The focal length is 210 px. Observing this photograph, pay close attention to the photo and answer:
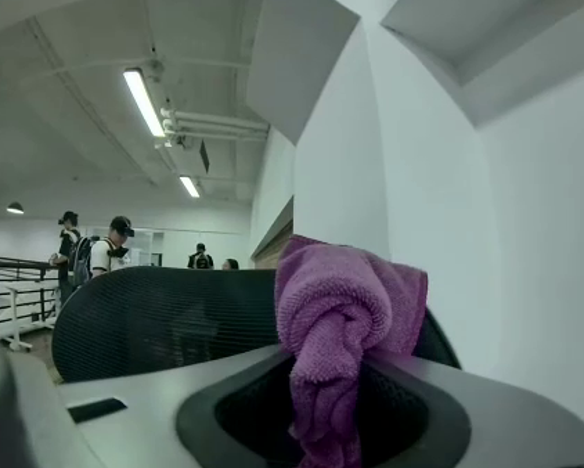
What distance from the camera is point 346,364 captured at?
75mm

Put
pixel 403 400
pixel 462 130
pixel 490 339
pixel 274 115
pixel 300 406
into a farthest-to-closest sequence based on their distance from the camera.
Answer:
pixel 274 115 → pixel 462 130 → pixel 490 339 → pixel 300 406 → pixel 403 400

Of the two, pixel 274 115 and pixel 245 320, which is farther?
pixel 274 115

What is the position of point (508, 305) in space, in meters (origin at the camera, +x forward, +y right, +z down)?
(0.178, 0.286, 0.094)

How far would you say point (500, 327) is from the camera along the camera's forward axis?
0.181 meters

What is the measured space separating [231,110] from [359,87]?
3.003 meters

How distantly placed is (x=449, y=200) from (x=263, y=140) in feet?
9.329

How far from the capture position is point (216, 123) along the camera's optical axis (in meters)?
2.440

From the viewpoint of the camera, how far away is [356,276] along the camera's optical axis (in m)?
0.083

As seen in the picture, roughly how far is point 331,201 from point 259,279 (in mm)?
162

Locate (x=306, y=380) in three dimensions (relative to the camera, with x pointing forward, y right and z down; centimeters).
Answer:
(7.6, 0.4, 6.1)

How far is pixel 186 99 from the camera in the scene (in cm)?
243.4

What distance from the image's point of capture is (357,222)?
0.228 m

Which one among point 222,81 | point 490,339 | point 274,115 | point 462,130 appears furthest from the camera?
point 222,81

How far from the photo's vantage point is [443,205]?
0.185 metres

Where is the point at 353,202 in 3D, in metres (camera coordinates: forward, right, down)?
(0.243, 0.073, -0.039)

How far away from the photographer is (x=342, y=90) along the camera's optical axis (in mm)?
293

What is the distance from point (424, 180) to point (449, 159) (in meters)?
0.067

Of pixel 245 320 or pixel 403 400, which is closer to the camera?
pixel 403 400

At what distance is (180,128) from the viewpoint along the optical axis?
249.2 cm

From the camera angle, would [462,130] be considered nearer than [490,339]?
No

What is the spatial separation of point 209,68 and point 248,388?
2.851 metres

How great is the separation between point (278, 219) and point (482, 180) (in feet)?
3.857
